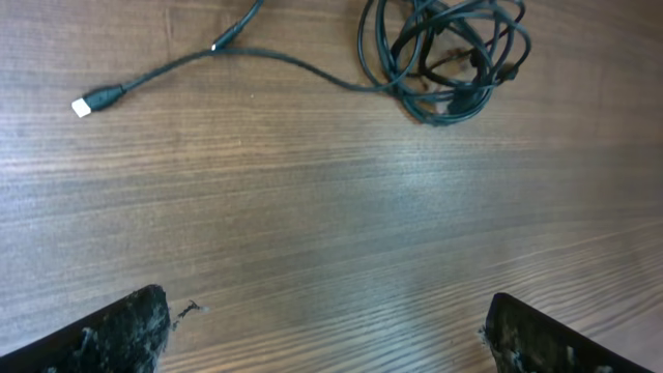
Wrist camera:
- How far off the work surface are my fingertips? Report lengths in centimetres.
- about 14.9 cm
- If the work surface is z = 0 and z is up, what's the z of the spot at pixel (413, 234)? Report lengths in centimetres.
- about 0.0 cm
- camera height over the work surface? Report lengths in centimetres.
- about 23.2 cm
